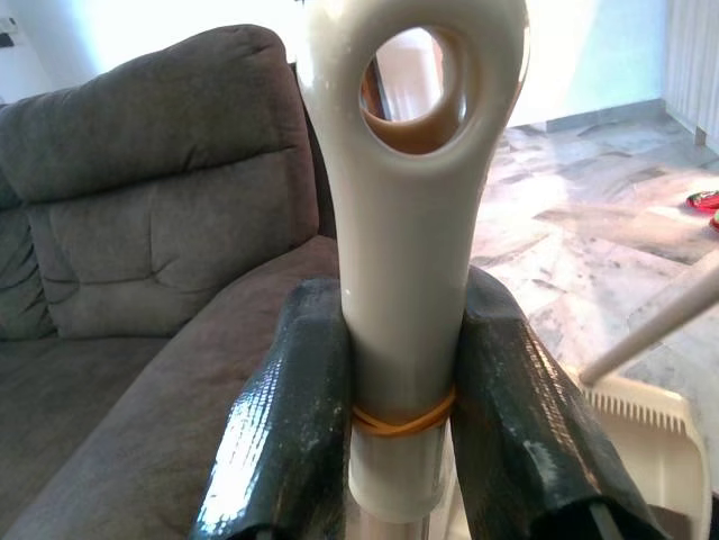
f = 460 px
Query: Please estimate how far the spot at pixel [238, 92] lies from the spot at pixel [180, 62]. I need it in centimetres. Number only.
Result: 11.6
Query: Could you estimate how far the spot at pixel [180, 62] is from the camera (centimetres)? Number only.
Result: 80.4
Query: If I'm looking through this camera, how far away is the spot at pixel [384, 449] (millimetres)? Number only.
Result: 86
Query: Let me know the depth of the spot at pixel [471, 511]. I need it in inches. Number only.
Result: 2.9
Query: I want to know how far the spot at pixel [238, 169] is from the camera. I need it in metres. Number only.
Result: 0.834
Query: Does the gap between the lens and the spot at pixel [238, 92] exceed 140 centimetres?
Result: no
